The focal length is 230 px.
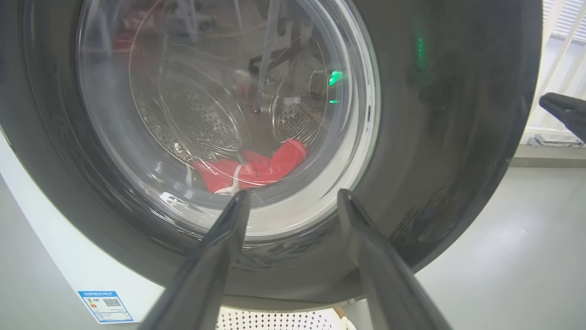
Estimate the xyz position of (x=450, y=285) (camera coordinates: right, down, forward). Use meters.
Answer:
(0.424, 0.340, 0.580)

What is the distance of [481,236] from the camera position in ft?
2.491

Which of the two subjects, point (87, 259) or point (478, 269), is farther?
point (478, 269)

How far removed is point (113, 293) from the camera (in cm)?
37.8

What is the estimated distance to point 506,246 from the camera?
72.3 centimetres

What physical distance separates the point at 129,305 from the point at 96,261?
0.410ft

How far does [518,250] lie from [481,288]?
0.920 ft

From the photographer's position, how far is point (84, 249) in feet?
1.068

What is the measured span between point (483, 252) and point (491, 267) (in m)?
0.064

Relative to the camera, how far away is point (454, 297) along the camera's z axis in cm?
54.7

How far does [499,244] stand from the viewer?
73.0 cm

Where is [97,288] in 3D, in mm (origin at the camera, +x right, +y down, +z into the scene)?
(-348, 228, 369)

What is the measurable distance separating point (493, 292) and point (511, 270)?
0.142m

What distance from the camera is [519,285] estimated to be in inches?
22.92

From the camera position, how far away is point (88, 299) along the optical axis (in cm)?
37.9

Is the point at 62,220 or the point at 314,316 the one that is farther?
the point at 314,316
